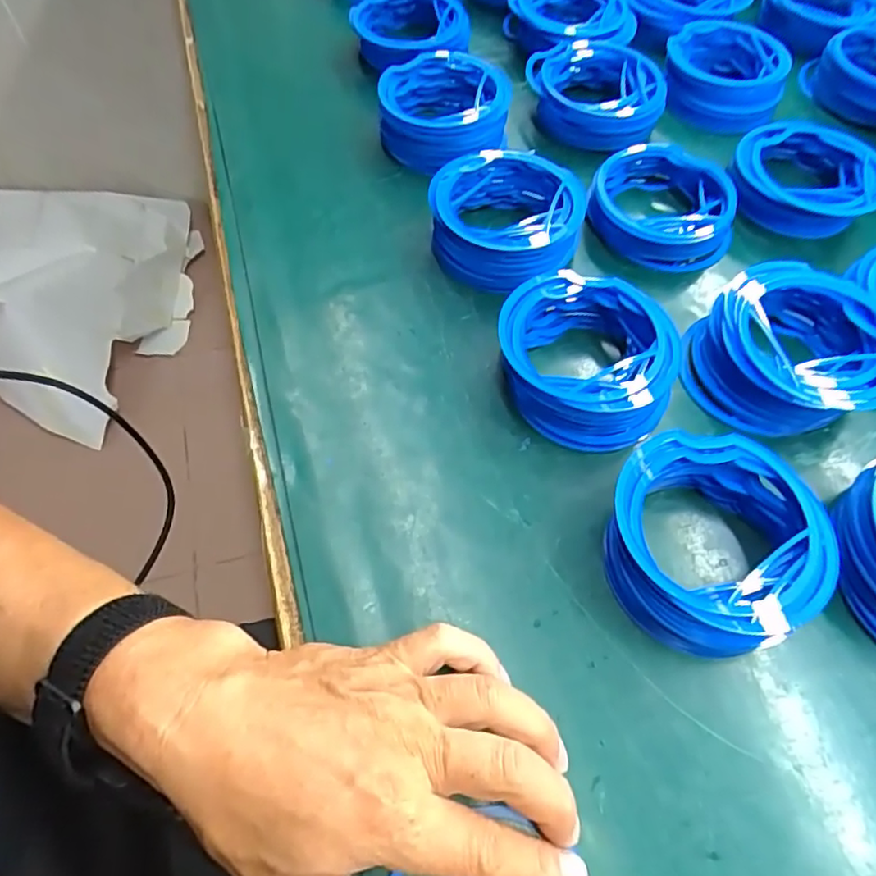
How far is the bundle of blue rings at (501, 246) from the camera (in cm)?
41.0
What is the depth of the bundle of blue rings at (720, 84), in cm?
52.2
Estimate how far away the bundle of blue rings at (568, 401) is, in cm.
35.7
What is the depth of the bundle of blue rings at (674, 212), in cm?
43.8
